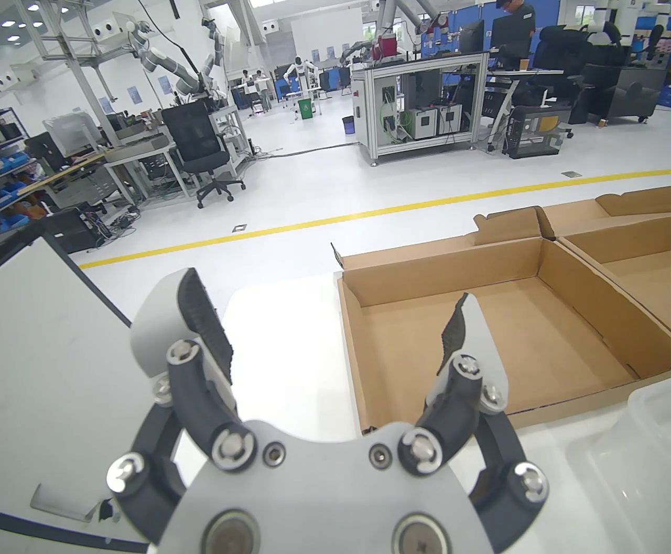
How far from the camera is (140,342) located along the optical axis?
8.4 cm

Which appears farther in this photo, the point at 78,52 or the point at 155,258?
the point at 78,52

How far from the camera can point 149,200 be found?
3521 mm

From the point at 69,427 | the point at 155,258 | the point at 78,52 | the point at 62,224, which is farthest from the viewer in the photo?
the point at 78,52

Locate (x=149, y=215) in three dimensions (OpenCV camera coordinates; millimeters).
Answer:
(-2238, -813, 3076)

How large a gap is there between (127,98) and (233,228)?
3444 mm

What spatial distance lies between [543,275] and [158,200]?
423.9cm

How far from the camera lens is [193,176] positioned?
10.497 ft

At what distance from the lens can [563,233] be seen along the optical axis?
14.10 inches

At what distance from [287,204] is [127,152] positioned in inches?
87.16

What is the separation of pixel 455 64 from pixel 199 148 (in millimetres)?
2838

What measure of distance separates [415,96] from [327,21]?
13.484 ft

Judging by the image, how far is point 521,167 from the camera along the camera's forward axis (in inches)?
89.54

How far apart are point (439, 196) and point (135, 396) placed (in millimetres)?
2307

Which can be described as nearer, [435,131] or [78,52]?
[435,131]

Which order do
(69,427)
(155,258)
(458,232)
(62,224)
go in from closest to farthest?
(69,427), (458,232), (155,258), (62,224)

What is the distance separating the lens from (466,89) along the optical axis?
267.5 centimetres

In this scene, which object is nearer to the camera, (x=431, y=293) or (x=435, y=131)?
(x=431, y=293)

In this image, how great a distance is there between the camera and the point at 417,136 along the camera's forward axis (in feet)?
8.929

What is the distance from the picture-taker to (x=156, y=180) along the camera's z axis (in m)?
3.706

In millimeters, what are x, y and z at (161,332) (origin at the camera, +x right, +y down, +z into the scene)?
(-58, 18, 86)

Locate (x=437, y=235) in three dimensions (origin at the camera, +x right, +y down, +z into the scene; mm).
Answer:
(767, -309, 1724)

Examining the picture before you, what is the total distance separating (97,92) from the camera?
11.456 feet
